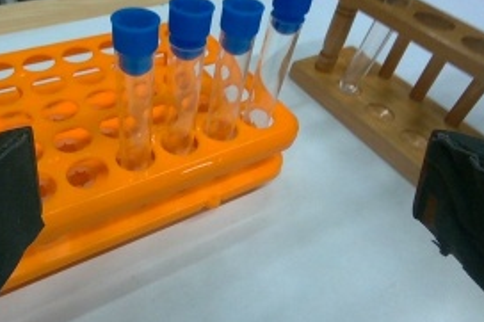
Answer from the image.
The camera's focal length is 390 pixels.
max dimension of the blue cap at <134, 20>: 0.9 inches
the blue cap at <134, 20> to the wooden rack at <390, 114> straight line: 8.3 inches
gripper opening for the blue cap at <134, 20>: 0.6 inches
depth of the blue cap at <134, 20>: 5.1 inches
the wooden rack at <390, 114> depth value: 10.5 inches
